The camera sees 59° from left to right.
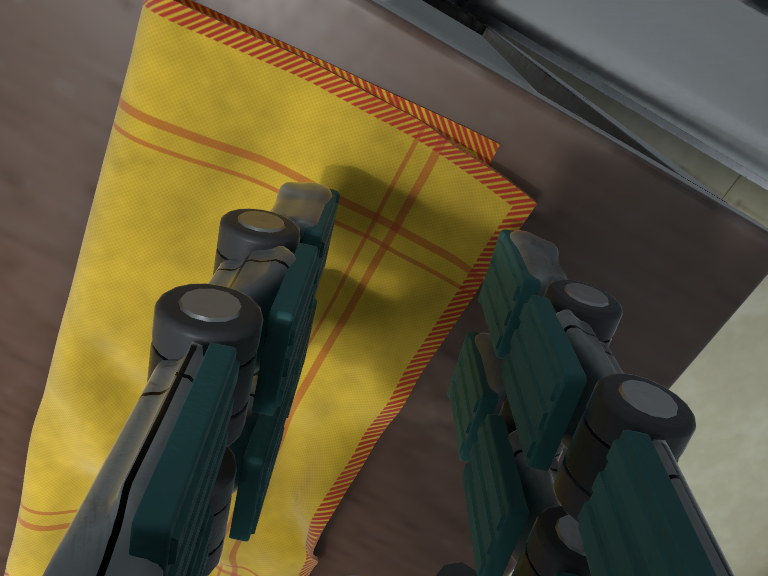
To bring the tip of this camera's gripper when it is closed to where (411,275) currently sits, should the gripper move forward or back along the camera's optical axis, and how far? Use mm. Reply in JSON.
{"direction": "forward", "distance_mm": 37}

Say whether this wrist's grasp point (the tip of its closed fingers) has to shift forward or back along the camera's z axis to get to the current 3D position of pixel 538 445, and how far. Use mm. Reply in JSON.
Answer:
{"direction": "back", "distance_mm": 40}

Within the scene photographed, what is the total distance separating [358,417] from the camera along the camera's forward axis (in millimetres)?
204

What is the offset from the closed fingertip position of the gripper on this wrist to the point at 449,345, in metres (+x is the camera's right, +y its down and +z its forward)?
(0.016, 0.005, 0.048)

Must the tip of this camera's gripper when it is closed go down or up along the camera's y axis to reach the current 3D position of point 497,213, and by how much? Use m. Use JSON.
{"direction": "up", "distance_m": 0.030}

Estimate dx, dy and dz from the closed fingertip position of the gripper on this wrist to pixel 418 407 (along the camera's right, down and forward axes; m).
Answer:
(0.008, 0.025, 0.057)

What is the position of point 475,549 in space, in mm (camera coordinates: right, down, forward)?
(17, 49, 128)

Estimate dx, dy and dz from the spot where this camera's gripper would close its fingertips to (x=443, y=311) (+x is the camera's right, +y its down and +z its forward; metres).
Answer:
(0.014, -0.005, 0.040)

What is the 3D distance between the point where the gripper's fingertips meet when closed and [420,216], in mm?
43

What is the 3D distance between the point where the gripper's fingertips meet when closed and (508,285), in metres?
0.027

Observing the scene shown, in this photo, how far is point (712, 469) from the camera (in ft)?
3.921

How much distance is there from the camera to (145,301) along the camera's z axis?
18.7 cm

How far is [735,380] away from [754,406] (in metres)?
0.064

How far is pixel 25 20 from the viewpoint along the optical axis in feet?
0.550

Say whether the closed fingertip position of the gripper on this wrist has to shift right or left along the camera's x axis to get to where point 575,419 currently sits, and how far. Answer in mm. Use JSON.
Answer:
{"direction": "right", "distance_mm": 30}

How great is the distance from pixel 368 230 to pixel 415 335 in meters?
0.033

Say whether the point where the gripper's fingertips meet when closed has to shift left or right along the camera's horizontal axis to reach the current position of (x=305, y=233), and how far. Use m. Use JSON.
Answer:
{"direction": "left", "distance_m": 0.018}

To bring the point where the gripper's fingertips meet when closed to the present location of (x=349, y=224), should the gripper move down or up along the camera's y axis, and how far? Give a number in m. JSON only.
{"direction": "up", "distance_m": 0.028}

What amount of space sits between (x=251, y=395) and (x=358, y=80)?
0.083 meters

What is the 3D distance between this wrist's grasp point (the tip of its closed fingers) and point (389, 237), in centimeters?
4.1
